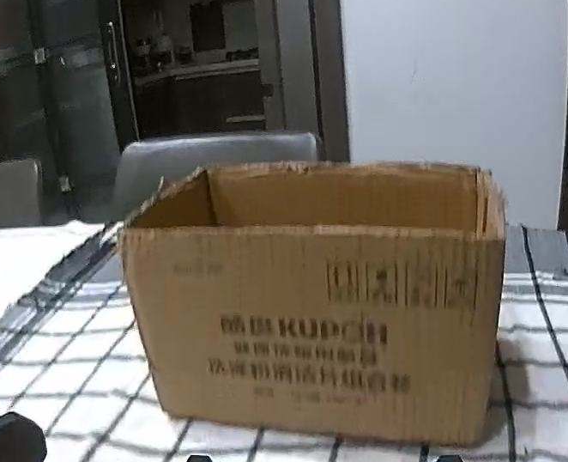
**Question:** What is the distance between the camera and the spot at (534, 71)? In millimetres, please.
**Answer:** 1237mm from the camera.

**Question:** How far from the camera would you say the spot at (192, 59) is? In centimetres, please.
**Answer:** Roughly 388.9cm.

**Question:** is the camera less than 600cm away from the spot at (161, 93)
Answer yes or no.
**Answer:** Yes

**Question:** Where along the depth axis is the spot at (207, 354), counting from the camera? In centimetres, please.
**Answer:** The camera is 33.7cm from the spot at (207, 354).

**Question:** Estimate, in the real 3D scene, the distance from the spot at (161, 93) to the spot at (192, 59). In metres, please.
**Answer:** Roughly 0.449m.

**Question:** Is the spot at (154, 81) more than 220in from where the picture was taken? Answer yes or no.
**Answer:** No

